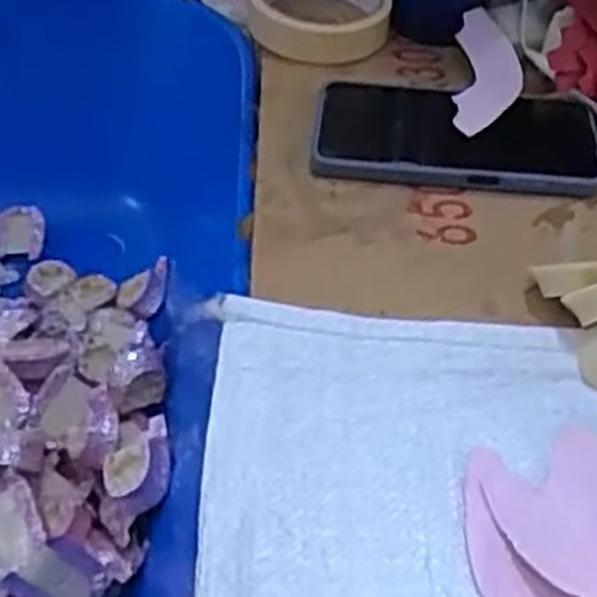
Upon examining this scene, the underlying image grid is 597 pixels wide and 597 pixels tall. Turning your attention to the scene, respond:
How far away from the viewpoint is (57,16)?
0.833 meters

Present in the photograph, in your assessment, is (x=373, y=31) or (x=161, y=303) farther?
(x=161, y=303)

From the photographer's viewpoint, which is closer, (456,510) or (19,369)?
(456,510)

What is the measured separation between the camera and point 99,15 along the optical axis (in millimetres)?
825

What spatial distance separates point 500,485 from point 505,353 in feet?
0.233

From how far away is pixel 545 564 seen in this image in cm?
36.9

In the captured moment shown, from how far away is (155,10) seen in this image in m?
0.809

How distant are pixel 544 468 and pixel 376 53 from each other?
0.321 meters

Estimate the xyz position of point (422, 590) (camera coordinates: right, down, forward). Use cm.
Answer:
(4.8, 11.1, 37.6)

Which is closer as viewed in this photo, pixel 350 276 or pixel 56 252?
pixel 350 276

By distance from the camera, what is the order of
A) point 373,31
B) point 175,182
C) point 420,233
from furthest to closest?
point 175,182 > point 373,31 > point 420,233

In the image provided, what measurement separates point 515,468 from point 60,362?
1.149ft

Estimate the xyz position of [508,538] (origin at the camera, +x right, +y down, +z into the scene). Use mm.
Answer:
(84, 95, 386)

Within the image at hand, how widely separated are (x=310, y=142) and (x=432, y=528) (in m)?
0.260

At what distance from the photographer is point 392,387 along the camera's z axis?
0.439 m

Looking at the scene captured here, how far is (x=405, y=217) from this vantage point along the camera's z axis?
1.676ft

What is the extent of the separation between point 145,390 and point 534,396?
0.965 ft

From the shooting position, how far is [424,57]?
24.46 inches

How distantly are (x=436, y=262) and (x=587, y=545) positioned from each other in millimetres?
172

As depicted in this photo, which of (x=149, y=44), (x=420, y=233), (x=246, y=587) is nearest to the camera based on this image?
(x=246, y=587)

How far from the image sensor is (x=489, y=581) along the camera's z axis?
0.377 m

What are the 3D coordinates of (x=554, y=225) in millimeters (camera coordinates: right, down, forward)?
(138, -39, 511)

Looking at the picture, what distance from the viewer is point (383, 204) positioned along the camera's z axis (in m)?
0.517
